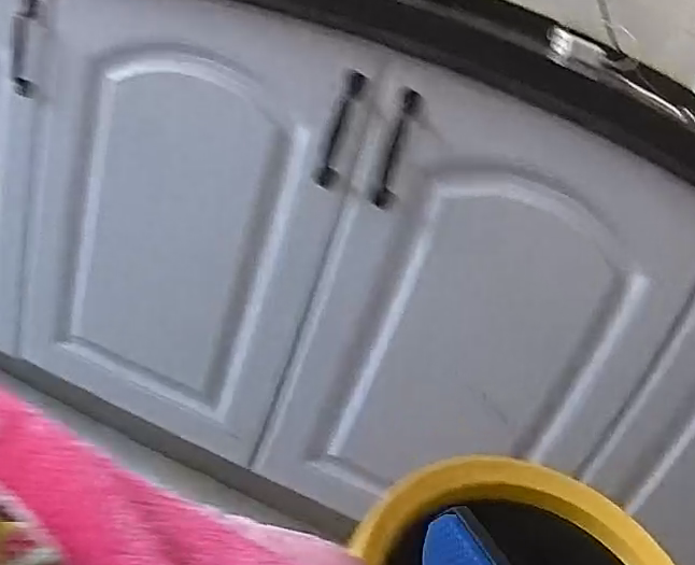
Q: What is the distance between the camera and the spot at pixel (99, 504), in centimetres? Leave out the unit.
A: 23.0
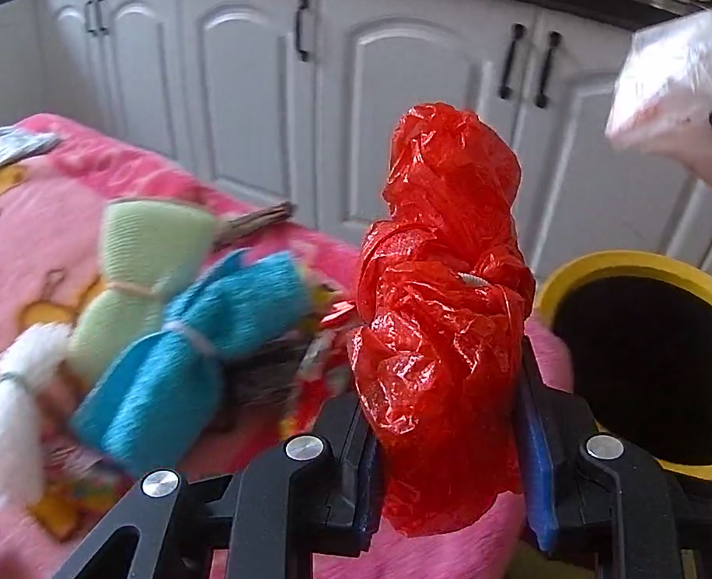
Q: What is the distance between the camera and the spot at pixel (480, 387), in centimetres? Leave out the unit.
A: 9.4
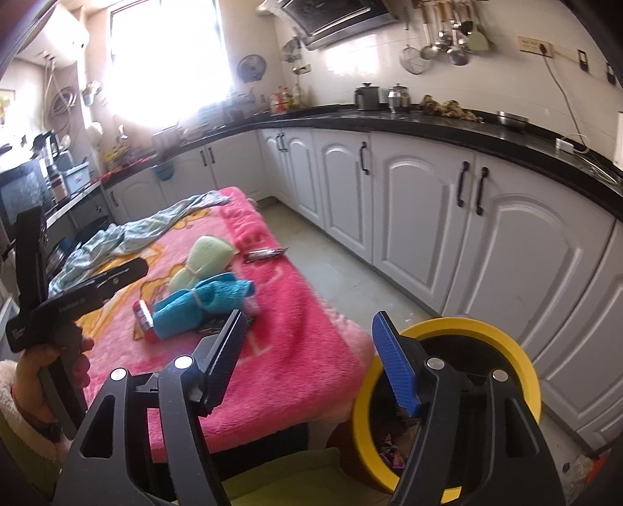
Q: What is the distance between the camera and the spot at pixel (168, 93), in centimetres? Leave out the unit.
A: 149.8
